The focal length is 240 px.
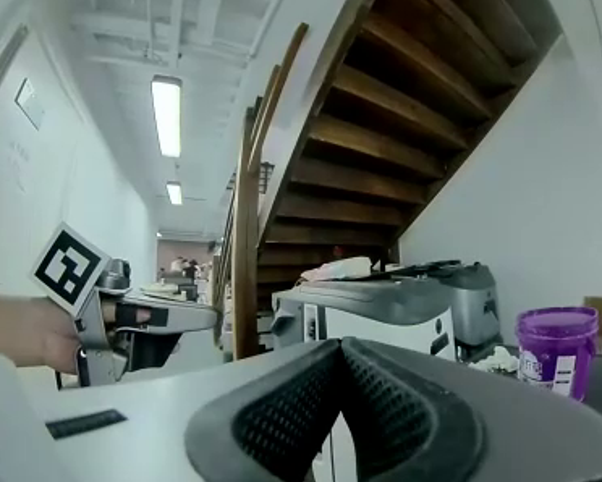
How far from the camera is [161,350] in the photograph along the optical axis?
26.9 cm

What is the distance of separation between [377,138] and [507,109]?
0.972 m

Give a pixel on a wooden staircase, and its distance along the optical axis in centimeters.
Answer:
[424, 75], 98.4 centimeters

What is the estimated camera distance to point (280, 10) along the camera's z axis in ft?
3.108

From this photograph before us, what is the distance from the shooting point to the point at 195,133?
2458 mm

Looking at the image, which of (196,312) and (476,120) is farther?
(476,120)

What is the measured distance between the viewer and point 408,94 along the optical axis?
1155mm

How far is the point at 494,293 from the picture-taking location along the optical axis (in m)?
1.137

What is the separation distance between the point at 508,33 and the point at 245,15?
5.122 feet

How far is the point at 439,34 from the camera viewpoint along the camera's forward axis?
0.842 meters

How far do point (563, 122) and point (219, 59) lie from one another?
2336 mm

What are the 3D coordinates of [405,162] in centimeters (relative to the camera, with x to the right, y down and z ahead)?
(66.3, -50.7, 142.3)

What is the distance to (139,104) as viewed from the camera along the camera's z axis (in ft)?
6.311

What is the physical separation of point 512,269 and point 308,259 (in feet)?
4.882

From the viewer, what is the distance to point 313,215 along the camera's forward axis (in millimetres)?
1619

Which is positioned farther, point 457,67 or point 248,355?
point 248,355

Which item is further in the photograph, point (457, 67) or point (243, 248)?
point (243, 248)

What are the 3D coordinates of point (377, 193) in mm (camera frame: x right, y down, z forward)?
(519, -325, 1581)
